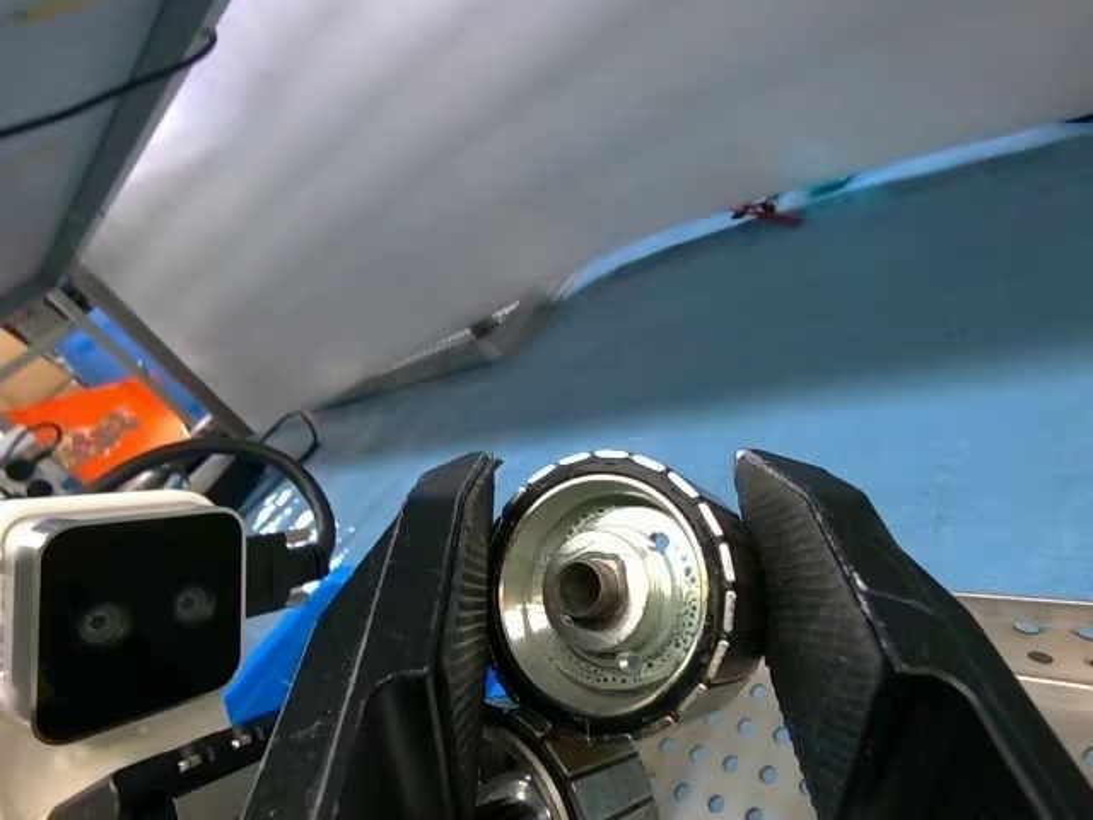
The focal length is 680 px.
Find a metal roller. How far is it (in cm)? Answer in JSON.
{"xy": [627, 588], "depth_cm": 8.7}
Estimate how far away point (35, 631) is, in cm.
11.8
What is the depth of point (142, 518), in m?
0.130
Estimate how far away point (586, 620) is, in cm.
9.0
